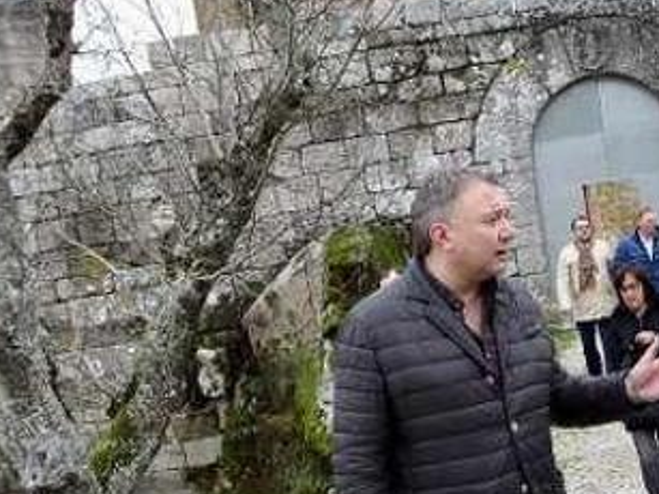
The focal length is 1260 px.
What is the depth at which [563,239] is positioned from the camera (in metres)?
11.1

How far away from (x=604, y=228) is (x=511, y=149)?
1077 mm

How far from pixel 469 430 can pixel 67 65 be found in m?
4.48

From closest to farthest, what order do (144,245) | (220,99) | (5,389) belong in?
(5,389)
(220,99)
(144,245)

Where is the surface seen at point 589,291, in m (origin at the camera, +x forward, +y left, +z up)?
(7.65, -1.60, -0.27)

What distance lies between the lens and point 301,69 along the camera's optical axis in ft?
23.6

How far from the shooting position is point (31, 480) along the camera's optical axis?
6.26 meters

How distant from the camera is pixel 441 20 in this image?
11.2 metres

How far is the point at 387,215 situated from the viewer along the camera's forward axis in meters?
11.2

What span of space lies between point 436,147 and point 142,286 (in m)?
3.83

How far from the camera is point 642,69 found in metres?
10.8

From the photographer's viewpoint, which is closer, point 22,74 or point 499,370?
point 499,370

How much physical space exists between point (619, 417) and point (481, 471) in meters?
0.51

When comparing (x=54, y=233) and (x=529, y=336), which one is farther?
(x=54, y=233)

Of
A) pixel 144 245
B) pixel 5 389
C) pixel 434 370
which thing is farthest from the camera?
pixel 144 245

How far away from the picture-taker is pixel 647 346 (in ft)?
11.4

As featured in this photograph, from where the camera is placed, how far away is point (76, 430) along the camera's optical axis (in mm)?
6431

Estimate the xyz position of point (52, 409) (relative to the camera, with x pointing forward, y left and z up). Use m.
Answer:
(6.36, 1.33, -0.80)

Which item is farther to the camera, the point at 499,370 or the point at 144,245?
the point at 144,245

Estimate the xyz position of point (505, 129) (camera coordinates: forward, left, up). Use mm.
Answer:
(11095, -1557, 1034)

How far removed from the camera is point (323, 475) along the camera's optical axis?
31.9ft

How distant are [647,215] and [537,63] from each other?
3373 millimetres

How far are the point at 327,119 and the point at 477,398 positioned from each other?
330 inches
